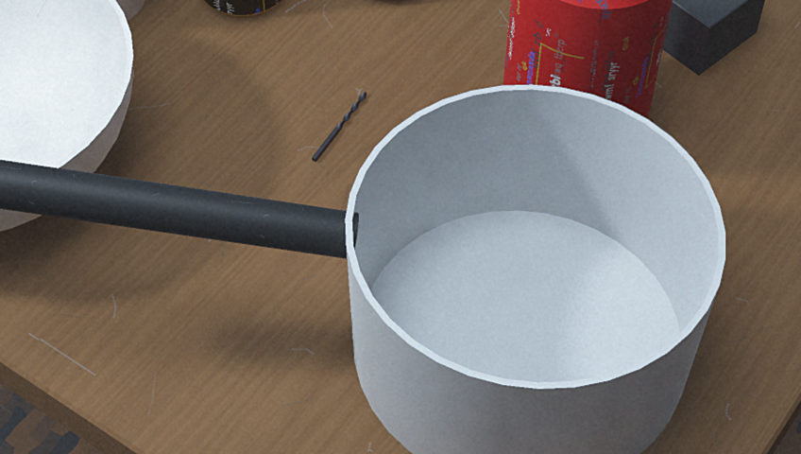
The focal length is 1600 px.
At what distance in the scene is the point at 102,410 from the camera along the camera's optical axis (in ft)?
2.52

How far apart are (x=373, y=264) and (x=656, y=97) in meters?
0.20

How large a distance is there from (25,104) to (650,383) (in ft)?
1.27

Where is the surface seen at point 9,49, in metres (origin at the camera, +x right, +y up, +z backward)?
(-0.215, 0.098, -0.884)

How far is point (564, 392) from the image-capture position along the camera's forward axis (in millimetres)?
670

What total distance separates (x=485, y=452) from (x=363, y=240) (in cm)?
11.9

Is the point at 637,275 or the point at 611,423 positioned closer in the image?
the point at 611,423

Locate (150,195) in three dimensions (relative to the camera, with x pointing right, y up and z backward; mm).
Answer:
(-110, 14, -706)

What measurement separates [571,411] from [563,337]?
0.359 ft

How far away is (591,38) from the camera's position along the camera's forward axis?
0.77m

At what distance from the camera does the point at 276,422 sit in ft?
2.51

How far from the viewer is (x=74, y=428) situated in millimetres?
787

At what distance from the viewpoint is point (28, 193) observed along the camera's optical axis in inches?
27.49

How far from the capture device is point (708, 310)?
0.70 meters

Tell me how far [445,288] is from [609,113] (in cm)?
12.3

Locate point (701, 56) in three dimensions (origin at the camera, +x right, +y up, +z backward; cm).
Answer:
(16.7, 9.5, -89.1)

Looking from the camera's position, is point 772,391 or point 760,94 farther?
point 760,94

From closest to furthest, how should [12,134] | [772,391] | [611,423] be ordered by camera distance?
[611,423] → [772,391] → [12,134]

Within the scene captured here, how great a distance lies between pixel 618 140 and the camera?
776 mm

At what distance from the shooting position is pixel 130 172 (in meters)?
0.86

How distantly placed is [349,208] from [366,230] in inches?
1.79

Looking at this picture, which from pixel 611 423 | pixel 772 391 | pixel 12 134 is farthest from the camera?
pixel 12 134

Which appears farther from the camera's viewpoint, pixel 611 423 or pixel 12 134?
pixel 12 134
